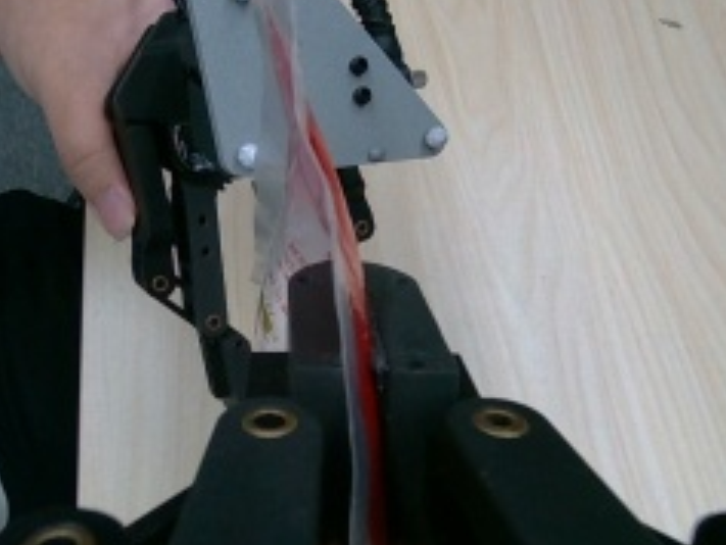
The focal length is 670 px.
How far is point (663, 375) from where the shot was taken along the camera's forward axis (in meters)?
0.368

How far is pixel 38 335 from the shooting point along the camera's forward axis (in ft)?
1.303

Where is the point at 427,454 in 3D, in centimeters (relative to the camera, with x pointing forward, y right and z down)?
(8.0, 0.7, 2.2)

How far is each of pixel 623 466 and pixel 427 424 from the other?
303mm

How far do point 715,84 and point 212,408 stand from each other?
0.371 m

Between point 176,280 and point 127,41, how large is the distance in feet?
0.267

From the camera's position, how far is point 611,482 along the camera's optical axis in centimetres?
34.3

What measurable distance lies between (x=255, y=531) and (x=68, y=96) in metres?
0.193

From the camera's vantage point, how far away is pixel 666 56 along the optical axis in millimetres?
451

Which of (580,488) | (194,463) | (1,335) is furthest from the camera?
(1,335)

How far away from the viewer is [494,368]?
1.174ft

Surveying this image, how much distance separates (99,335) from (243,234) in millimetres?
95

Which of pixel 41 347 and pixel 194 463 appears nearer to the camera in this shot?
pixel 194 463

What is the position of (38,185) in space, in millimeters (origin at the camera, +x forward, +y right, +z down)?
(1024, -525, -141)

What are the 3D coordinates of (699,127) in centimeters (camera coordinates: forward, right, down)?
(43.2, 20.5, -8.9)

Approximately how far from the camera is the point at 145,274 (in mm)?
210

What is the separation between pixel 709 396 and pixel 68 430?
1.185 feet

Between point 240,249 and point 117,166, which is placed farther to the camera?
point 240,249

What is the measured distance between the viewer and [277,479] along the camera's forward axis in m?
0.062

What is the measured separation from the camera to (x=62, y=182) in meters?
1.030

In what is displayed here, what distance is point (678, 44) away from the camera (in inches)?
17.95

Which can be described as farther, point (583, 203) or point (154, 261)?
point (583, 203)

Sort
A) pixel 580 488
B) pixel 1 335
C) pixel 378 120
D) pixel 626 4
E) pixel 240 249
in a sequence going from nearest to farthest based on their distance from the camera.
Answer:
pixel 580 488
pixel 378 120
pixel 240 249
pixel 1 335
pixel 626 4
